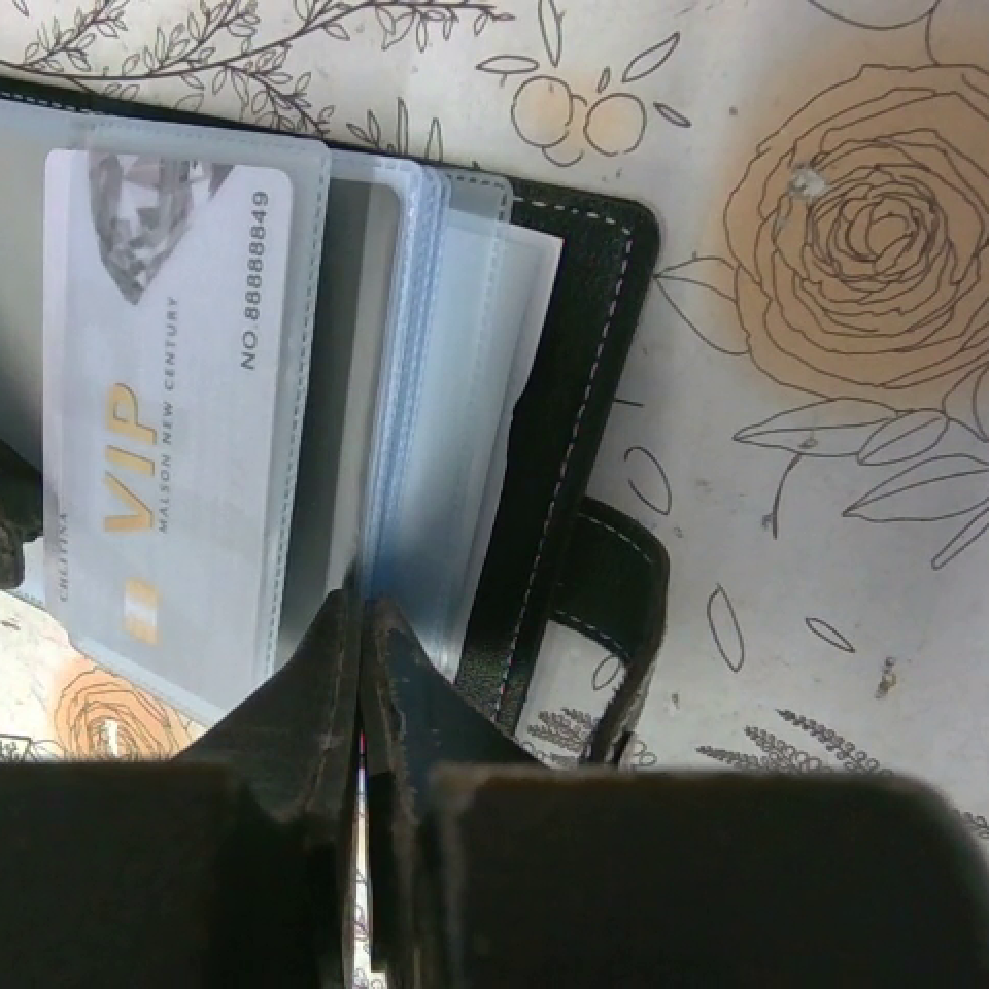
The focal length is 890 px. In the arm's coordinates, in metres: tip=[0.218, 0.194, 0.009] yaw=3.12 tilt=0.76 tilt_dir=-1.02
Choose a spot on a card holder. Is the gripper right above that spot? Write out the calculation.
Card holder: at (606, 227)
Where the gripper would land: (387, 598)
Gap right in the image ≈ 0.036 m
Gap up in the image ≈ 0.061 m
Image right, in the arm's axes = (cos(yaw), sin(yaw)) = (cos(3.12), sin(3.12)) = (-1.000, 0.022)
Image up, in the arm's axes = (-sin(yaw), cos(yaw)) = (-0.022, -1.000)
Move = gap right × image right + gap up × image up = 0.036 × (-1.000, 0.022) + 0.061 × (-0.022, -1.000) = (-0.037, -0.060) m
Goal = tip + move = (0.218, 0.194) + (-0.037, -0.060) = (0.181, 0.134) m
Length of the move = √((-0.037)² + (-0.060)²) = 0.070 m
Lined up (within 0.02 m)? 0.070 ≥ 0.02, so no
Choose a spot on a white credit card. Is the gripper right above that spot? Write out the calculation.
White credit card: at (169, 227)
Where the gripper would land: (387, 598)
Gap right in the image ≈ -0.026 m
Gap up in the image ≈ 0.061 m
Image right, in the arm's axes = (cos(yaw), sin(yaw)) = (cos(3.12), sin(3.12)) = (-1.000, 0.022)
Image up, in the arm's axes = (-sin(yaw), cos(yaw)) = (-0.022, -1.000)
Move = gap right × image right + gap up × image up = -0.026 × (-1.000, 0.022) + 0.061 × (-0.022, -1.000) = (0.025, -0.062) m
Goal = tip + move = (0.218, 0.194) + (0.025, -0.062) = (0.243, 0.132) m
Length of the move = √(0.025² + (-0.062)²) = 0.067 m
Lined up (within 0.02 m)? 0.067 ≥ 0.02, so no
